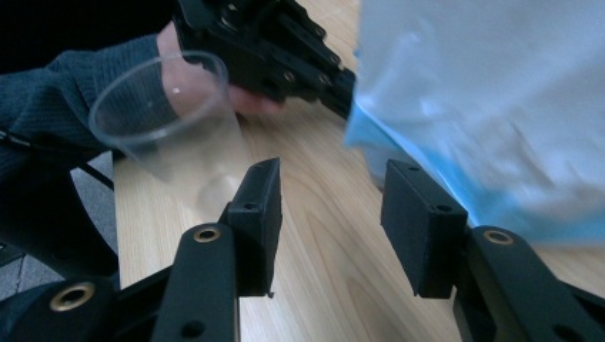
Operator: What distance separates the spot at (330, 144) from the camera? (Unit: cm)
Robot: The spot at (330, 144) sits about 23.8 cm away.
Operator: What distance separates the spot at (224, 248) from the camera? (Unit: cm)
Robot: The spot at (224, 248) sits about 6.6 cm away.
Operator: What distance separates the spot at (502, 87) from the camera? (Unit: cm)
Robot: The spot at (502, 87) sits about 9.4 cm away.
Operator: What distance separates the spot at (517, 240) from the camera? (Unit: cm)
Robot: The spot at (517, 240) sits about 6.8 cm away.
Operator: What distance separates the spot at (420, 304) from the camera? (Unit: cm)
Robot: The spot at (420, 304) sits about 15.6 cm away.
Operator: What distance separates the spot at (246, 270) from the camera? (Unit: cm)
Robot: The spot at (246, 270) sits about 7.7 cm away.
